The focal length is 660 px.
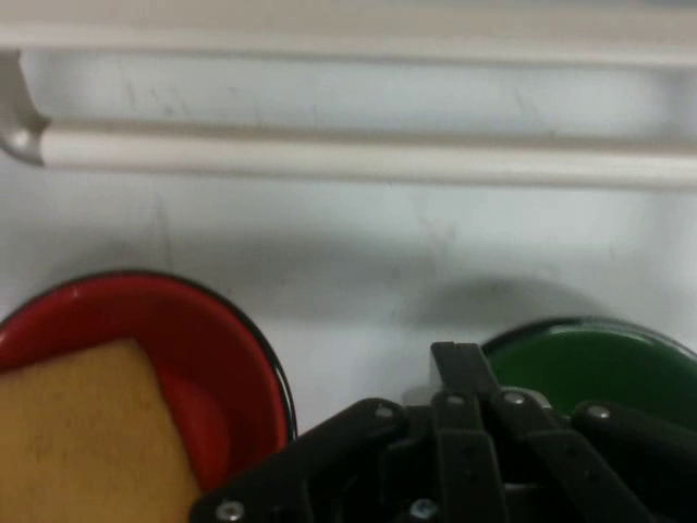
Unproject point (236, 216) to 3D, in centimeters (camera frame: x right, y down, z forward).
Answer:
(-6.3, -2.5, 36.7)

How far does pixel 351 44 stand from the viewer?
218 millimetres

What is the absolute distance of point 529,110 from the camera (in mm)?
379

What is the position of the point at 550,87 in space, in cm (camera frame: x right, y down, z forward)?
(11.6, -10.0, 38.2)

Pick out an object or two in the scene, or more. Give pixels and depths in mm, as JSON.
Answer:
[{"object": "green bowl", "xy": [588, 366], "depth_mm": 311}, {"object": "red bowl", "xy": [218, 349], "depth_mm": 316}]

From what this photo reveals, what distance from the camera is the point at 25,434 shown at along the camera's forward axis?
288mm

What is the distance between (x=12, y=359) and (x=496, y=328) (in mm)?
236

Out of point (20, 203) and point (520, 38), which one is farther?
point (20, 203)

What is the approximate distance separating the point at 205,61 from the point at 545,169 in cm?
23.0

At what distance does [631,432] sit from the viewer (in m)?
0.127

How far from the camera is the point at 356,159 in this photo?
0.247 metres

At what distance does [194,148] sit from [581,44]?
0.461 ft

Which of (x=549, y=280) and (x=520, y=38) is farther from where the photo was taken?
(x=549, y=280)

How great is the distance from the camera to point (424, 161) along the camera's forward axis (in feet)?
0.807

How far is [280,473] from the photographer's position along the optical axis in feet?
0.363

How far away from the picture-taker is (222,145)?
0.819 ft

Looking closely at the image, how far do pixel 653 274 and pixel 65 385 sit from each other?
0.982 ft
